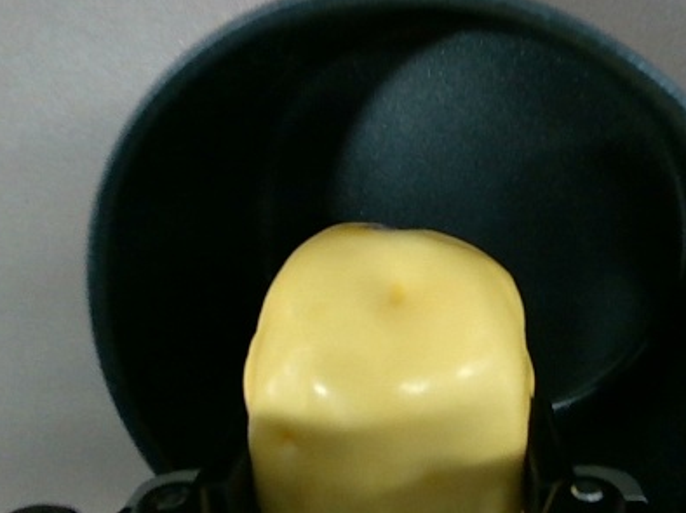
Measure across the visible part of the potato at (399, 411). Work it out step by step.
True span ~ 5.6 cm
Edges: (248, 411), (530, 411)
Span in pixels = 530 - 248 = 282 px
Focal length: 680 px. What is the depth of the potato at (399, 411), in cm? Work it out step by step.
Depth = focal length * true span / span in pixels = 680 * 5.6 / 282 = 13.5 cm
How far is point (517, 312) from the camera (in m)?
0.141
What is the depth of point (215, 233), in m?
0.216
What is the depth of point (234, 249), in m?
0.228
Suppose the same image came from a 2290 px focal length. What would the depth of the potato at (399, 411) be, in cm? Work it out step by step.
Depth = focal length * true span / span in pixels = 2290 * 5.6 / 282 = 45.5 cm
